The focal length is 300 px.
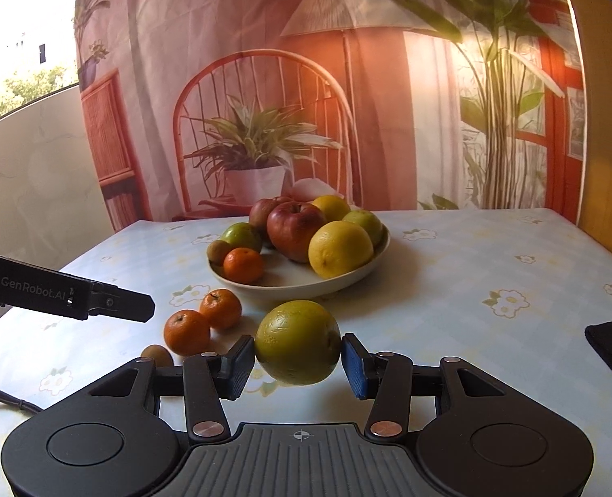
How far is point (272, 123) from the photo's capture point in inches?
21.87

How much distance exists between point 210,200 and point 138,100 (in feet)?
1.05

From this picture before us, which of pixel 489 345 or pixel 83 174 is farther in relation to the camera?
pixel 83 174

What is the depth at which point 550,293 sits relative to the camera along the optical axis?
213mm

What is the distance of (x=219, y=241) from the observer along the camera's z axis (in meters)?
0.31

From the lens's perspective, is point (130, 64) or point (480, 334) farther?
point (130, 64)

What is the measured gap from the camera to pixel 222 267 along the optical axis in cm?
30.4

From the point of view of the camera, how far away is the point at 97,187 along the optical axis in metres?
0.88

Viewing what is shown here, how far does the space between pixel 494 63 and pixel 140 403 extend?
0.64 metres

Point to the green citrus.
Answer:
[297, 342]

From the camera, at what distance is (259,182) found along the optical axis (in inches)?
24.42

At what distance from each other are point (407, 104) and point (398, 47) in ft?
0.36

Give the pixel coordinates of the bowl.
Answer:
(295, 288)

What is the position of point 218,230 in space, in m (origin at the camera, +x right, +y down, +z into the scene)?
(-0.143, -0.031, 0.486)

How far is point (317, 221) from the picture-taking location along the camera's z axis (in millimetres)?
297

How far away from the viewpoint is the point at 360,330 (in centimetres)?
22.2

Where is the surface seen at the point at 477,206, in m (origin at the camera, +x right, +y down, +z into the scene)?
(0.342, -0.089, 0.532)

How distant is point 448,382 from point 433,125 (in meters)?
0.53

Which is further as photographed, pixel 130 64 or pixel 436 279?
pixel 130 64
